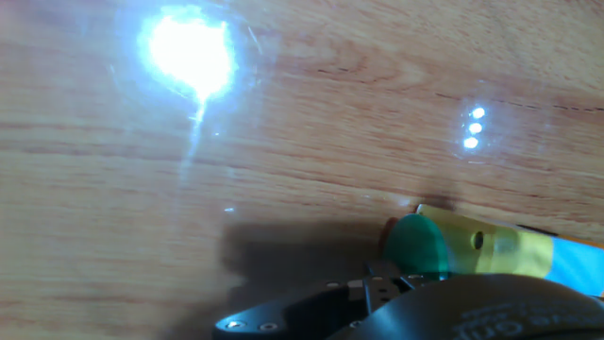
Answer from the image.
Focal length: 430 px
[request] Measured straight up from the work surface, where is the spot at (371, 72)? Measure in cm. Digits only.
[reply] 0.0
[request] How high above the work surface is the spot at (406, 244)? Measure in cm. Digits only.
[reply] 4.3
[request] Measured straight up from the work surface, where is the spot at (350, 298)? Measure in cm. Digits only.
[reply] 11.5
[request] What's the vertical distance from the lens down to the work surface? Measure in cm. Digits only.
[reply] 24.1
